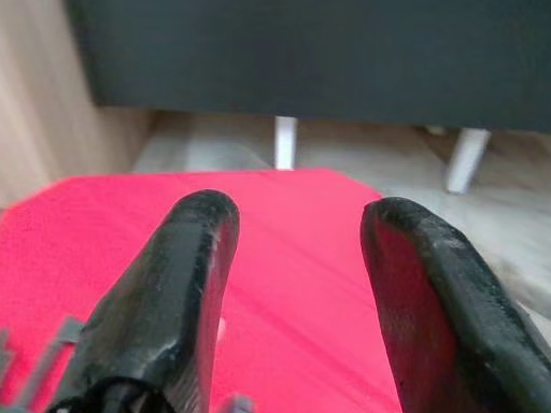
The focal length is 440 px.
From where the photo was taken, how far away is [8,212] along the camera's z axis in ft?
0.884

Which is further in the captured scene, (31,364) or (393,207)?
(31,364)

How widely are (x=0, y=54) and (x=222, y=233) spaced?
2.168 feet

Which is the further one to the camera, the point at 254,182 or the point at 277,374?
the point at 254,182

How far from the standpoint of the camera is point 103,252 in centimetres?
24.6

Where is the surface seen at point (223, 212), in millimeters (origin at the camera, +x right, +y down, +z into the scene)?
(-10, 1, 83)

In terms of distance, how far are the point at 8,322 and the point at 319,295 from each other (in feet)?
0.501

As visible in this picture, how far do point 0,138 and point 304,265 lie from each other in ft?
2.104

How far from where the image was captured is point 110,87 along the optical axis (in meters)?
0.799

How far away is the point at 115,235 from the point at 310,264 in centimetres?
11.5

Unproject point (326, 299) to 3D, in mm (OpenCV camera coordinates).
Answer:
(27, 49, 227)

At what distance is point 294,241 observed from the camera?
10.16 inches

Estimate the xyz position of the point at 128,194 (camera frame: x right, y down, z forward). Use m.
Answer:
(-0.095, -0.008, 0.285)

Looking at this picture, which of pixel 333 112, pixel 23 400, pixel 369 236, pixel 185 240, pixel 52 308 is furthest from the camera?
pixel 333 112

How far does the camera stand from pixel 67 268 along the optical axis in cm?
23.5

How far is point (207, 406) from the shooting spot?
6.8cm

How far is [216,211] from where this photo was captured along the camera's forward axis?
8.0 cm

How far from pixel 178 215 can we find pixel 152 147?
105.2 cm

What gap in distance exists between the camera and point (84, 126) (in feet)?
2.588

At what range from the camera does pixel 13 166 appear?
72.2 cm

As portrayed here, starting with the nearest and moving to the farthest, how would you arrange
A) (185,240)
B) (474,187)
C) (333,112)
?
(185,240) → (333,112) → (474,187)

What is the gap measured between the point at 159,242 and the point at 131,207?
219 mm

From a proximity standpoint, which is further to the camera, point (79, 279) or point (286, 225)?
point (286, 225)
